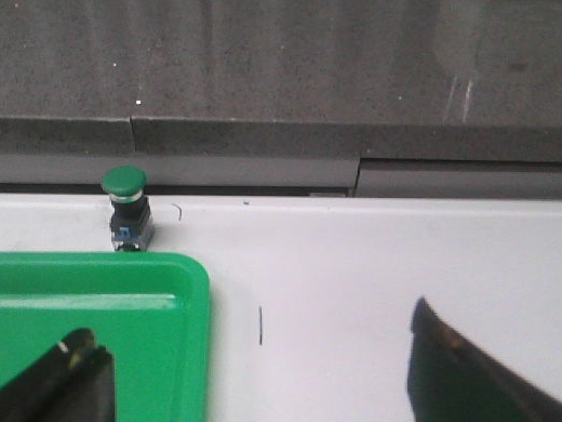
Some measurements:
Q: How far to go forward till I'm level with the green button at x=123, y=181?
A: Along where the gripper points, the separation between its tips and the green button at x=123, y=181 is 13.6 inches.
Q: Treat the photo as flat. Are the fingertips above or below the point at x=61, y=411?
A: The fingertips appear above the point at x=61, y=411 in the photo.
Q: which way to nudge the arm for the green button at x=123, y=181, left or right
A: Measured against the claw, the green button at x=123, y=181 lies left.
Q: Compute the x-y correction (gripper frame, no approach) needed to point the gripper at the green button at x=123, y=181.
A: Aligning the claw with the green button at x=123, y=181 in the gripper's own frame takes 4.4 inches left and 2.5 inches down.
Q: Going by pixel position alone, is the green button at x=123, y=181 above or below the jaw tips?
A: In the 2D image, the green button at x=123, y=181 is above the jaw tips.
